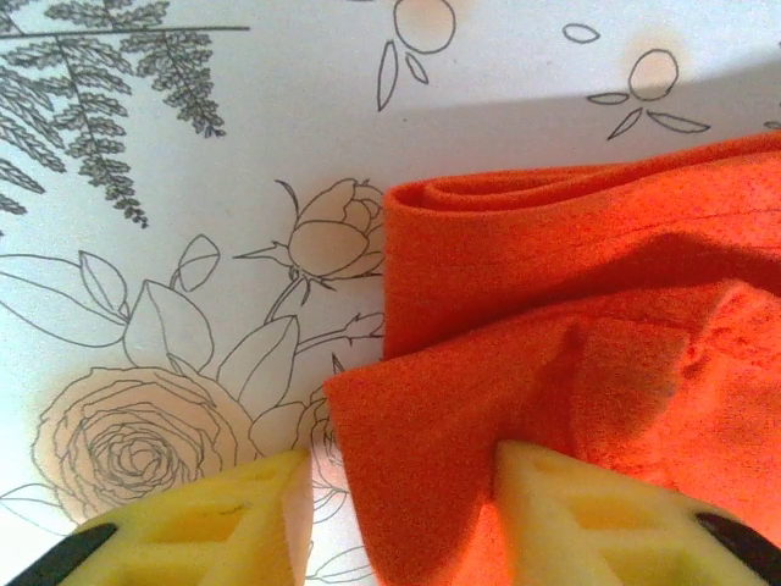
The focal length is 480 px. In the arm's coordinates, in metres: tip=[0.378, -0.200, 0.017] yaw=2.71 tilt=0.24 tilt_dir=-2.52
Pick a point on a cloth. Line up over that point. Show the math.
Cloth: pixel (587, 311)
Spot straight below the gripper: (403, 467)
Offset right in the picture ≈ 0.033 m
Offset up in the picture ≈ 0.032 m
Picture right, in the arm's axes = (cos(yaw), sin(yaw)) = (cos(2.71), sin(2.71)) = (-0.908, 0.418)
Picture up, in the arm's axes = (-sin(yaw), cos(yaw)) = (-0.418, -0.908)
Move = offset right · picture right + offset up · picture up = 0.033 · (-0.908, 0.418) + 0.032 · (-0.418, -0.908) = (-0.043, -0.015) m
New position = tip + move = (0.378, -0.200) + (-0.043, -0.015) = (0.335, -0.215) m
Length of the move = √((-0.043)² + (-0.015)²) = 0.046 m
Lined up to begin with (within 0.02 m)? 0.046 ≥ 0.02, so no
